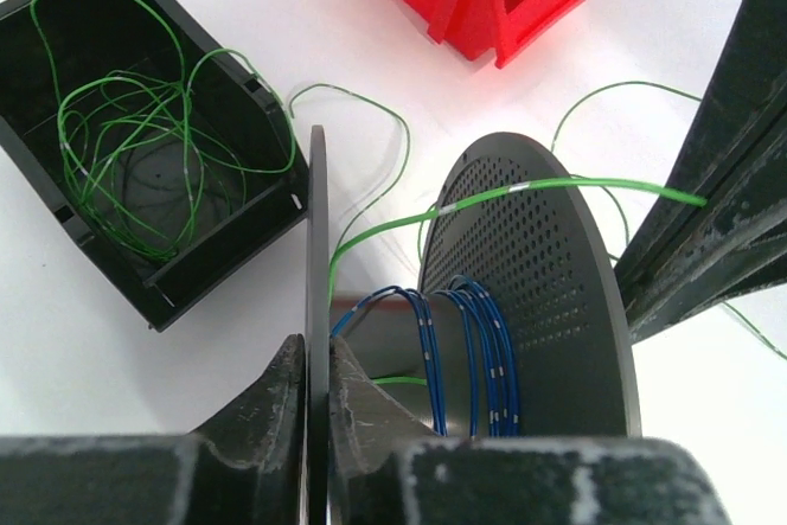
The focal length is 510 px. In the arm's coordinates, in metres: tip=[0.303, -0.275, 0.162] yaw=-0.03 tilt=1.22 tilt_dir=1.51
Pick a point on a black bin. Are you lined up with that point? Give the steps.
Black bin: pixel (106, 36)
Spot straight below the gripper: (297, 404)
Error right in the image ≈ -0.122 m
Error up in the image ≈ 0.216 m
Image right, in the arm's axes = (cos(yaw), sin(yaw)) = (cos(-0.03), sin(-0.03)) = (1.000, -0.030)
Image up, in the arm's axes = (-sin(yaw), cos(yaw)) = (0.030, 1.000)
Move = error right × image right + error up × image up = -0.122 × (1.000, -0.030) + 0.216 × (0.030, 1.000) = (-0.116, 0.220) m
New position = tip + move = (0.303, -0.275) + (-0.116, 0.220) = (0.187, -0.055) m
Distance to move = √((-0.116)² + 0.220²) = 0.249 m
Lined up (within 0.02 m)? 0.249 ≥ 0.02, so no
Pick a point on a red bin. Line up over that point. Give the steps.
Red bin: pixel (479, 24)
Spot straight below the gripper: (297, 404)
Error right in the image ≈ 0.120 m
Error up in the image ≈ 0.248 m
Image right, in the arm's axes = (cos(yaw), sin(yaw)) = (cos(-0.03), sin(-0.03)) = (1.000, -0.030)
Image up, in the arm's axes = (-sin(yaw), cos(yaw)) = (0.030, 1.000)
Move = error right × image right + error up × image up = 0.120 × (1.000, -0.030) + 0.248 × (0.030, 1.000) = (0.127, 0.244) m
New position = tip + move = (0.303, -0.275) + (0.127, 0.244) = (0.430, -0.031) m
Distance to move = √(0.127² + 0.244²) = 0.275 m
Lined up to begin with (within 0.02 m)? 0.275 ≥ 0.02, so no
